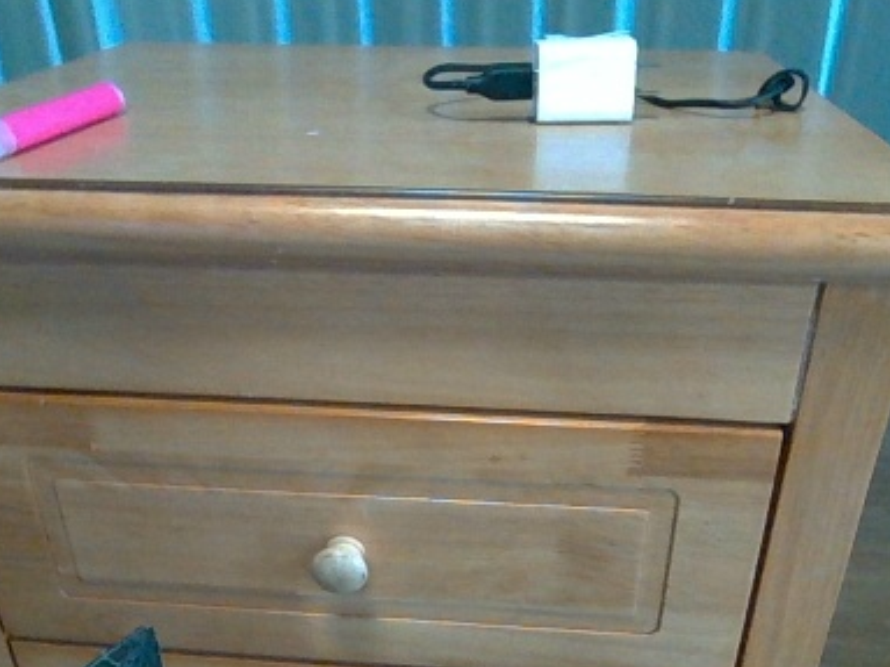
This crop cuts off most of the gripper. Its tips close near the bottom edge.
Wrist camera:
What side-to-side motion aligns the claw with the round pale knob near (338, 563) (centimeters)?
5.9 cm to the left
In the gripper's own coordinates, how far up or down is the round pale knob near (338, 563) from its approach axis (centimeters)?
18.8 cm down
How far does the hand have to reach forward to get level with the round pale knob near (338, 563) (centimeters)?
26.1 cm
